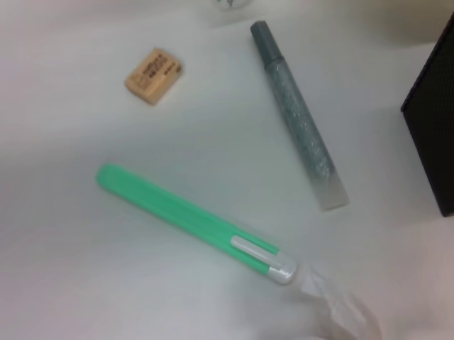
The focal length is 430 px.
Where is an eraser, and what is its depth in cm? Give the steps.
Position in the image: (159, 70)
Edge pixels: (137, 95), (171, 56)
Span in pixels = sqrt((171 - 137)^2 + (95 - 56)^2) = 52 px
Actual span ≈ 3.3 cm
Distance = focal length * actual span / span in pixels = 430 * 3.3 / 52 = 27.3 cm
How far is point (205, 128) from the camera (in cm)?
26.4
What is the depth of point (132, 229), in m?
0.243
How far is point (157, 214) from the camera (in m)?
0.238
